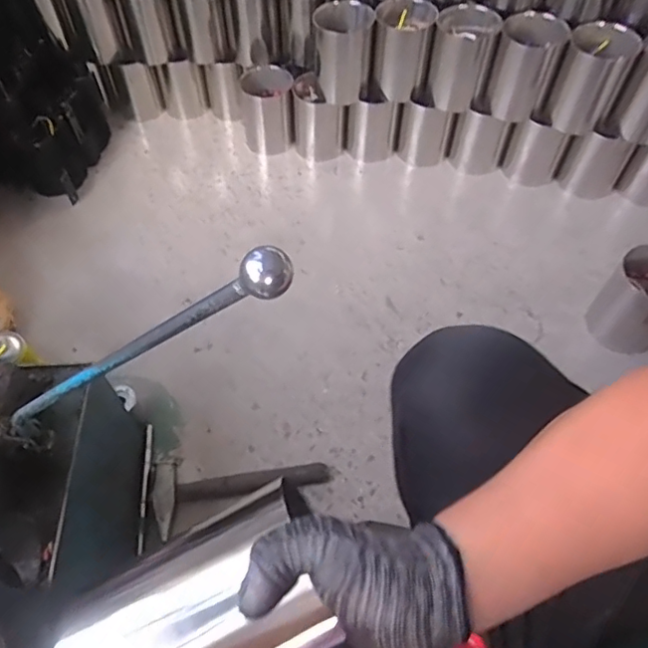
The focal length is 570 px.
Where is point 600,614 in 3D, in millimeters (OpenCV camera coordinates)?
(200, 211, 434)

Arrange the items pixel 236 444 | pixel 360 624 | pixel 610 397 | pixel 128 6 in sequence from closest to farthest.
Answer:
pixel 360 624
pixel 610 397
pixel 236 444
pixel 128 6

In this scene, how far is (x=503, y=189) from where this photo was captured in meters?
1.301

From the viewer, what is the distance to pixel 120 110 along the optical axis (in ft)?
4.742

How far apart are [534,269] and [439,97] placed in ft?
1.386

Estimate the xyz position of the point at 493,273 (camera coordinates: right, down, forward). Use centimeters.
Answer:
(34.0, -10.3, 117.4)

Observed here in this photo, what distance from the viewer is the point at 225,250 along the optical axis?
3.957 ft

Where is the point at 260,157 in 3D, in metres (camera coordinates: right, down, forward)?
(-0.158, -0.409, 1.379)

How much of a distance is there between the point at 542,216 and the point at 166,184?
2.837 ft

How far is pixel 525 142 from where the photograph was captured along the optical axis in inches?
49.45

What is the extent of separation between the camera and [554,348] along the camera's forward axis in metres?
1.149

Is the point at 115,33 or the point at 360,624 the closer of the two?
the point at 360,624

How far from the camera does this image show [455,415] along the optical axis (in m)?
0.499

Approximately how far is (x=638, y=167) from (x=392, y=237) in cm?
50.3

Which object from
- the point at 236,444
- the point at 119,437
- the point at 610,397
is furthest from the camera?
the point at 236,444

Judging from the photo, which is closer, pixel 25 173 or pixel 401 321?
pixel 401 321

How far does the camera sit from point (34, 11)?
1238 millimetres

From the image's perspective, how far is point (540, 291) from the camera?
3.704 ft

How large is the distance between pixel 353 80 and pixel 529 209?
1.578 ft

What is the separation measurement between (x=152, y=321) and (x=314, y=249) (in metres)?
0.369

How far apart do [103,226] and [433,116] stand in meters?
0.767

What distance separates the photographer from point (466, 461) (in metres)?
0.500

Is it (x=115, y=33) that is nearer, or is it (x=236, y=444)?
(x=236, y=444)
